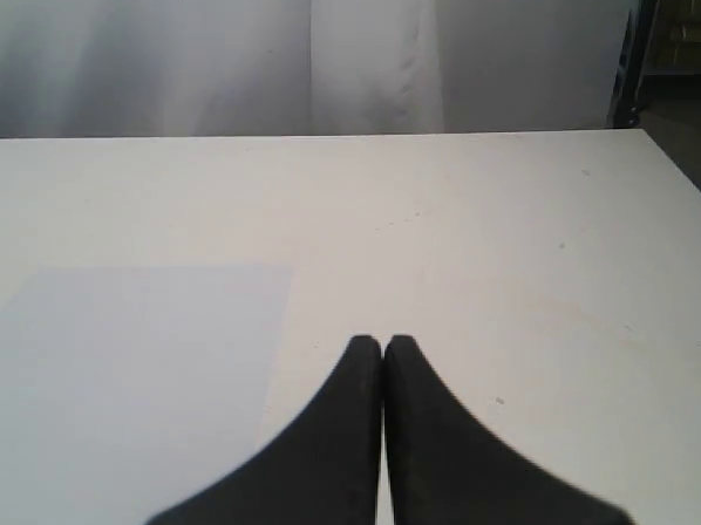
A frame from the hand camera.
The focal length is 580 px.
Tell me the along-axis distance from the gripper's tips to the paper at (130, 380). 21.1 cm
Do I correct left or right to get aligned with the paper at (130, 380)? Left
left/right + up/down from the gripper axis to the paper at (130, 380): Left: 15.0 cm, down: 12.9 cm
